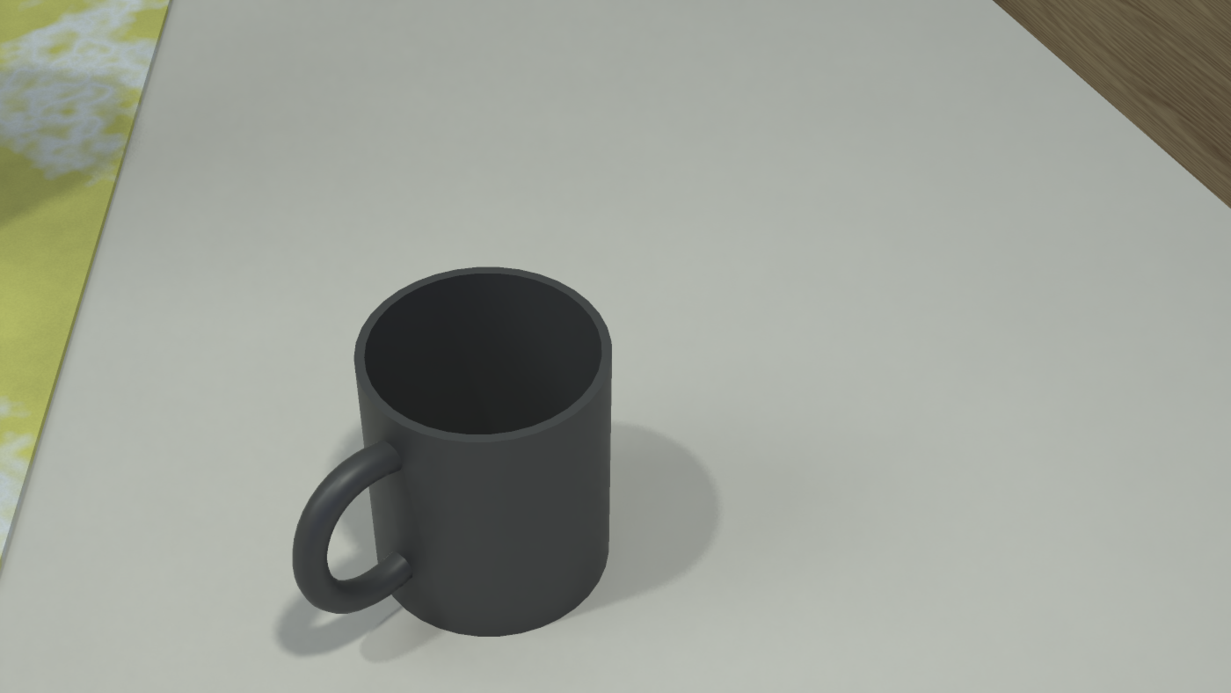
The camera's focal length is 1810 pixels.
straight-line distance the point at (x=348, y=79) to the mug @ (x=474, y=496) - 31 centimeters
range the point at (x=91, y=147) to the point at (x=408, y=301) - 25 centimeters
distance between the point at (x=484, y=268) and the point at (x=883, y=597) - 16 centimeters
depth of the mug @ (x=474, y=496) - 51 centimeters
